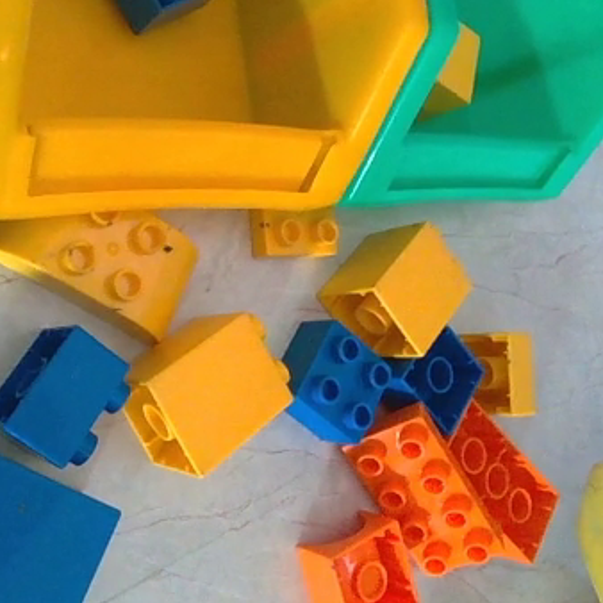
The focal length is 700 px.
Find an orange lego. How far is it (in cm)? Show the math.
Location: (357, 578)
Edges: (309, 596), (409, 566)
Apparent span = sqrt((409 - 309)^2 + (596 - 566)^2) = 104 px
Real span ≈ 3.7 cm
Distance = focal length * real span / apparent span = 700 * 3.7 / 104 = 24.9 cm
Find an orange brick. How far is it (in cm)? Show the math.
Location: (404, 466)
Edges: (390, 516), (461, 475)
Apparent span = sqrt((461 - 390)^2 + (516 - 475)^2) = 82 px
Real span ≈ 3.1 cm
Distance = focal length * real span / apparent span = 700 * 3.1 / 82 = 26.5 cm
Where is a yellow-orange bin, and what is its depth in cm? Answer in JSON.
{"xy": [254, 100], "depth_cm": 25.1}
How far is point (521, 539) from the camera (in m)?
0.267
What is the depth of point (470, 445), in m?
0.265
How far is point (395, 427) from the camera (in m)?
0.242
